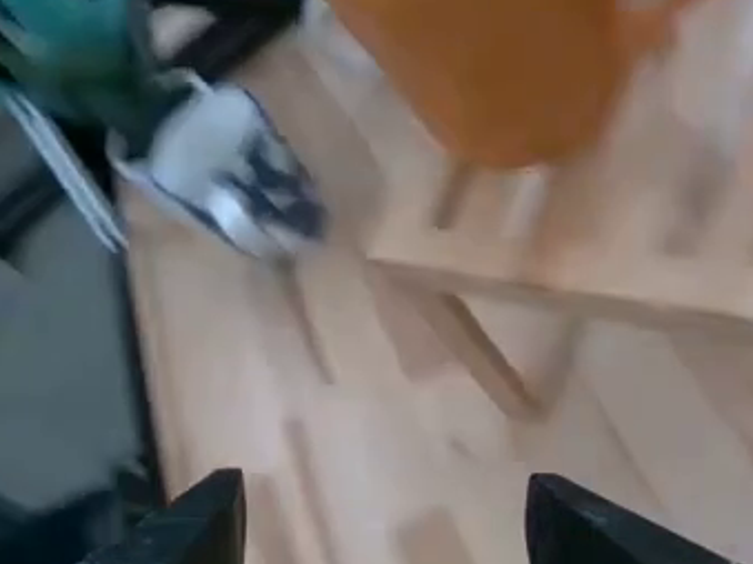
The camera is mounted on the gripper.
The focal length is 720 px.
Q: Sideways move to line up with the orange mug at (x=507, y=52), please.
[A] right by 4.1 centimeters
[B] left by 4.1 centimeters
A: A
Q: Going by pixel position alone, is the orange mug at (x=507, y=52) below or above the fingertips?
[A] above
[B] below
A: A
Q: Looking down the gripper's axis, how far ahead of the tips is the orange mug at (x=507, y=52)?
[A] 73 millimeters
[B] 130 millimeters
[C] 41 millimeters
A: B
